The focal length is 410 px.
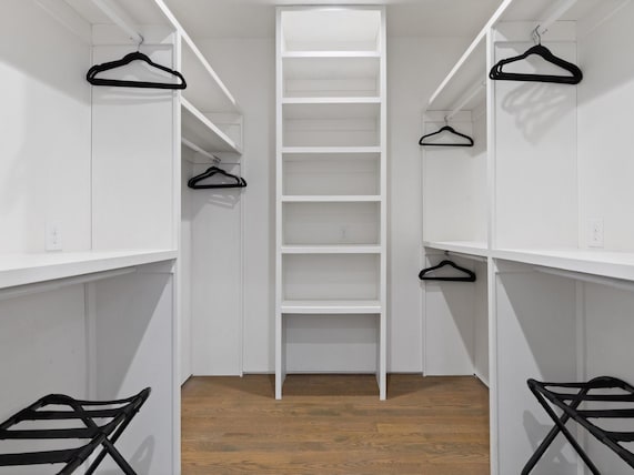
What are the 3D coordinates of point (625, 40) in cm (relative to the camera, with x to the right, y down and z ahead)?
(107, -68, 138)

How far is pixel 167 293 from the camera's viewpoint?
1.61m

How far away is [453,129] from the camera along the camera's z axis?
286cm

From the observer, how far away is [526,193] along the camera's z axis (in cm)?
159

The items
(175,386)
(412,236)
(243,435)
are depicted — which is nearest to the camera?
(175,386)

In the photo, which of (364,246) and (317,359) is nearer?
(364,246)

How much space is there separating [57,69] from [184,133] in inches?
39.6

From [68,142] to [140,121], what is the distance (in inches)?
10.2

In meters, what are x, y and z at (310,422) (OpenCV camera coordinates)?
(-0.03, 0.98, 2.16)

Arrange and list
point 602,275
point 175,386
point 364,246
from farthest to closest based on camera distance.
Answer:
point 364,246, point 175,386, point 602,275

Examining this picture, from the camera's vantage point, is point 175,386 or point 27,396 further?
point 175,386

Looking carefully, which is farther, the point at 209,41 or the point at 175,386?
the point at 209,41

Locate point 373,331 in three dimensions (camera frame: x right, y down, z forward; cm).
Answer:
(40, 67, 288)

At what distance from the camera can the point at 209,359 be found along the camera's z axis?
9.59ft

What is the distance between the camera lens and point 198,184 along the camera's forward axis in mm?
2879

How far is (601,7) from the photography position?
4.79 feet

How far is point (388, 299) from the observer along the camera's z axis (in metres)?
2.87

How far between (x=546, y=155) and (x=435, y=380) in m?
1.76

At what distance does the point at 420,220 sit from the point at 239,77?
1.65 metres

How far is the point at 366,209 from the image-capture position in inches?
113

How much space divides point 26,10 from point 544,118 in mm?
1855

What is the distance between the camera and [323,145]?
2.88 meters

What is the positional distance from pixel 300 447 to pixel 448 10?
2.62 metres
